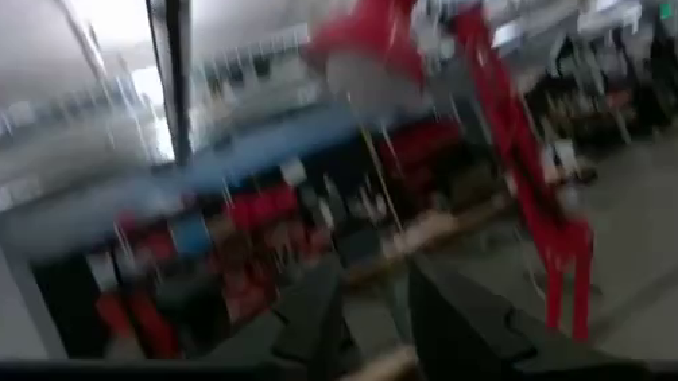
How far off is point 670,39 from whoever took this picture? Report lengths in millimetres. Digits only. 4575
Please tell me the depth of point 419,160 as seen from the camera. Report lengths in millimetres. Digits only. 3999
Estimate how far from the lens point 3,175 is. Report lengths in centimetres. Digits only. 377.6
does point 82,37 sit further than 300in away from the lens no
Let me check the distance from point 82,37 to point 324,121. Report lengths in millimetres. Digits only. 2239
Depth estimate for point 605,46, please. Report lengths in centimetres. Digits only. 463.7
